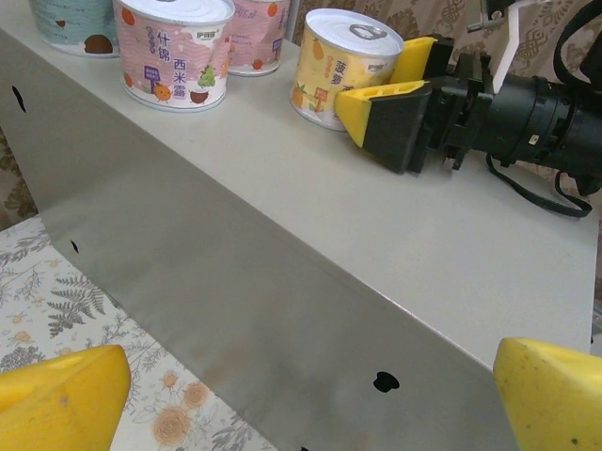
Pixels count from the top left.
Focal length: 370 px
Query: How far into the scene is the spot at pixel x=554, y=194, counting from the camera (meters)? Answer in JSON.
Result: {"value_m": 0.292}
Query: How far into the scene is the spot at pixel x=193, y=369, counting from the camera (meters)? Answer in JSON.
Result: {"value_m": 0.460}
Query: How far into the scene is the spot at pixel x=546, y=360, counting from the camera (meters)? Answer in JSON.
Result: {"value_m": 0.076}
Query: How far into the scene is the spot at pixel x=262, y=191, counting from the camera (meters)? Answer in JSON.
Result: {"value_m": 0.221}
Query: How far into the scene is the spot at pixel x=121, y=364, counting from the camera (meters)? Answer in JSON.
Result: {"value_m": 0.093}
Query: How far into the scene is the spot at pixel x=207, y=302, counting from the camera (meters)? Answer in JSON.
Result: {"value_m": 0.319}
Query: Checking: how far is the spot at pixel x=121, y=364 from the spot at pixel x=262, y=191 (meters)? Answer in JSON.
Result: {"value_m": 0.142}
